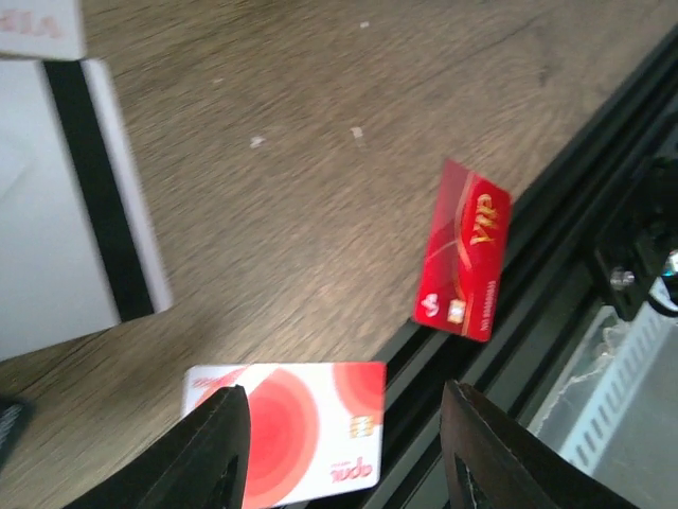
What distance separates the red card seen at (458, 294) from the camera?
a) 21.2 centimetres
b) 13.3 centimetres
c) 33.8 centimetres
a
